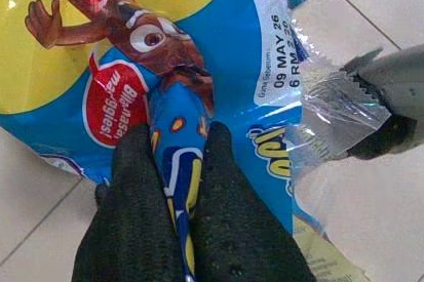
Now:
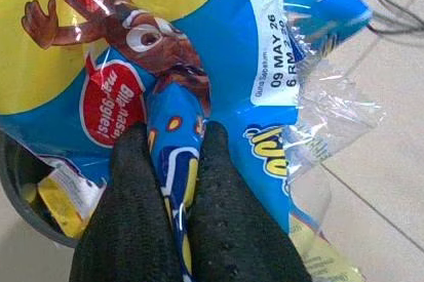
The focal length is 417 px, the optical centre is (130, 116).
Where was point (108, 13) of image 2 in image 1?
moved
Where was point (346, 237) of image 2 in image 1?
[341, 40]
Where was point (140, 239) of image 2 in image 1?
on the gripper
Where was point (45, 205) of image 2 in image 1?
hidden
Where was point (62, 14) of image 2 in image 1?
moved
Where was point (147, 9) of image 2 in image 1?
moved
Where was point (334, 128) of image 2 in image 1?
moved
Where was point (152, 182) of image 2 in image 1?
on the gripper
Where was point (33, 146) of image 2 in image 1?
on the gripper
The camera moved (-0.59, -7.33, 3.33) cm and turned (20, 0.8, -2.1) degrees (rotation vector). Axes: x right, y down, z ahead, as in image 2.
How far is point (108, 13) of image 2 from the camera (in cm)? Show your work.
In image 1: it moved, so can't triangulate
Depth: about 9.0 cm
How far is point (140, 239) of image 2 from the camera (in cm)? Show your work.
In image 1: it moves with the camera, so can't triangulate
Depth: about 6.1 cm
